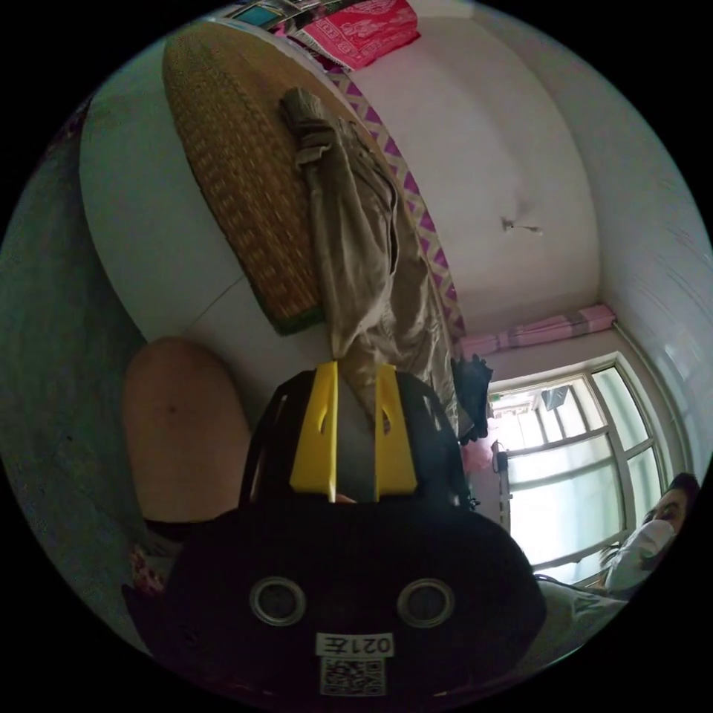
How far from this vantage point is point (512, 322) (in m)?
2.173

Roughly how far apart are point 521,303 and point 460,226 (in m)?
1.181

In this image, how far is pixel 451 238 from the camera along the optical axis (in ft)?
5.706

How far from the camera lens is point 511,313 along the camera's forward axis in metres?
2.108

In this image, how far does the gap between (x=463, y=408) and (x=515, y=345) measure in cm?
171.3

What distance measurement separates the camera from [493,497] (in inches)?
49.42

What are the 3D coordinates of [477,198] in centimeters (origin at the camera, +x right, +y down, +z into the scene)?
(110.8, -154.1, 141.0)

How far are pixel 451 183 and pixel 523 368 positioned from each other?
1963mm

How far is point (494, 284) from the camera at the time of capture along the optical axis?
195.1 centimetres

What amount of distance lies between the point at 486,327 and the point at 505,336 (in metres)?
0.336

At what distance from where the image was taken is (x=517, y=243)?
1.587m

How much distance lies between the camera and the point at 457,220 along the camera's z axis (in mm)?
1606

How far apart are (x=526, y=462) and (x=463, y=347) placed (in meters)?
1.377

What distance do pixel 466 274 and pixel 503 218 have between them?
2.386 ft

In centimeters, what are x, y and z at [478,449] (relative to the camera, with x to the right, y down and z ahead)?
(79.3, 57.7, 119.7)

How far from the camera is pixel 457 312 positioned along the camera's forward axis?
2.260 metres

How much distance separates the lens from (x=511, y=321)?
2.163 metres

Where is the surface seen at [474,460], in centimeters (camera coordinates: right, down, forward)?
(78.0, 66.1, 120.4)
